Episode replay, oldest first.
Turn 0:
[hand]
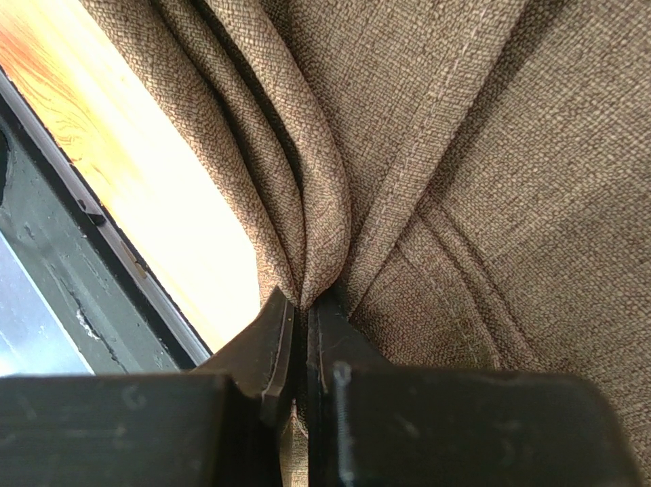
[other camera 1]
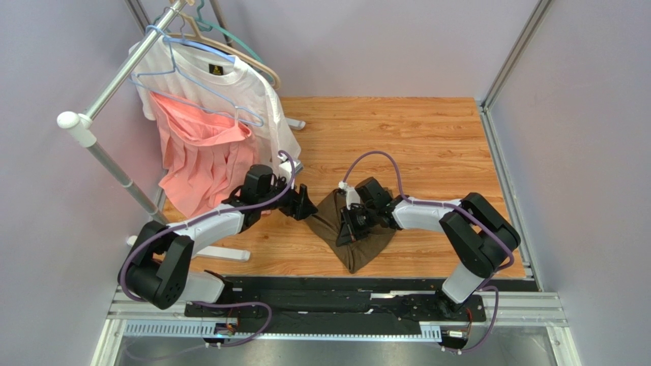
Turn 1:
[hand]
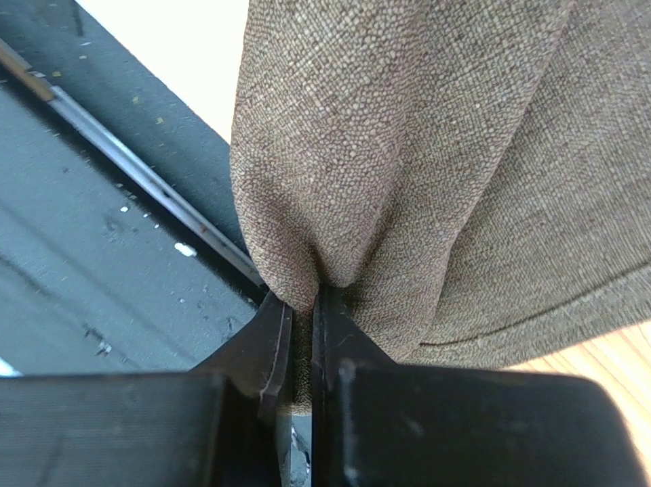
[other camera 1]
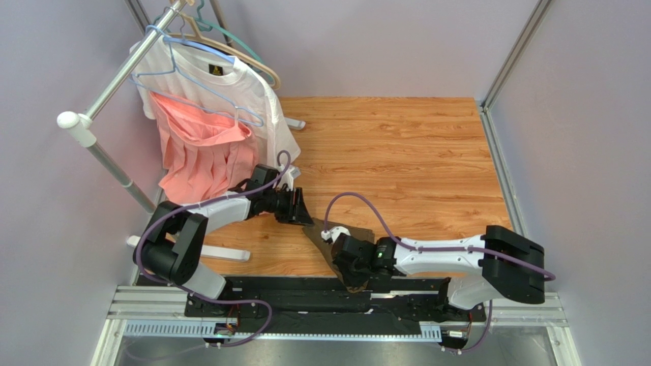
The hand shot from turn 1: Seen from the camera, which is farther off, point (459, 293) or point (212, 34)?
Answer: point (459, 293)
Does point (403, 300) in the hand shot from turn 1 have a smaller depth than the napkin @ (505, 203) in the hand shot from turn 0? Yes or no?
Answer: no
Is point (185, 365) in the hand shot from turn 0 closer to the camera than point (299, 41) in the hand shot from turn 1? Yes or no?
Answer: no
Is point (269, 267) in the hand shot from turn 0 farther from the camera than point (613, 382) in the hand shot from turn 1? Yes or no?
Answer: no
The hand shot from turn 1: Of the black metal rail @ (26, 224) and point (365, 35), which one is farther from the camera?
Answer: the black metal rail @ (26, 224)
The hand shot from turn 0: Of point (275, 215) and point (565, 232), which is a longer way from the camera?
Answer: point (275, 215)
